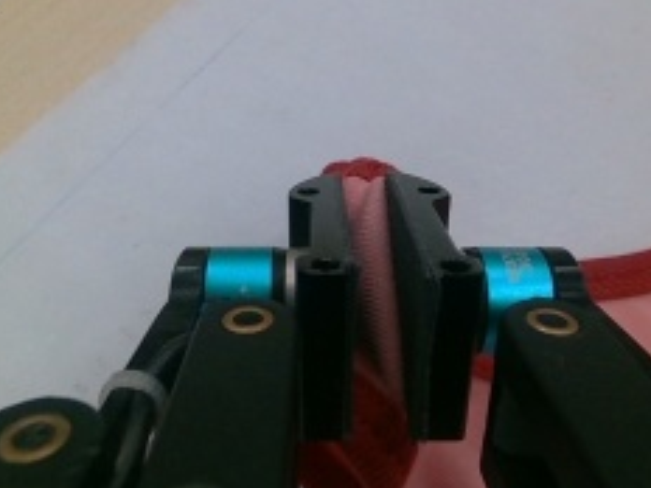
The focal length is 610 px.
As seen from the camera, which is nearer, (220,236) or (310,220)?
(310,220)

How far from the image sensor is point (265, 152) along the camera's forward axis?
158mm

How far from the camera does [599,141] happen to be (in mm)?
155

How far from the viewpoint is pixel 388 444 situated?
3.78 inches

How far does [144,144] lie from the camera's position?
0.529ft

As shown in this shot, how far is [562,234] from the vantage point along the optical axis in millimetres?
144

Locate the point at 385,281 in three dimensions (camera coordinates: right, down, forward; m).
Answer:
(0.010, 0.006, 0.102)

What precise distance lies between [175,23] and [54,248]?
0.08 metres

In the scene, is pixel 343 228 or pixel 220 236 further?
pixel 220 236

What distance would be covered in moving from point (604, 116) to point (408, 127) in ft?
0.17

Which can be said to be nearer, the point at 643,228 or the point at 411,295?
the point at 411,295

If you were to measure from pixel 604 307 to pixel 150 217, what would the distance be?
0.11 metres

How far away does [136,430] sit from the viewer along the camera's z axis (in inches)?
2.47

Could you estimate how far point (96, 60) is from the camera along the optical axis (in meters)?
0.19

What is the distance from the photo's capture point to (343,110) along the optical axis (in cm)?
16.4

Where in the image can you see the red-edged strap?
(366, 270)

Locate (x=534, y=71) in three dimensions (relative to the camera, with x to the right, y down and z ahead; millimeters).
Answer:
(57, -48, 167)

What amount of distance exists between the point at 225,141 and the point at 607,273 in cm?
9.7
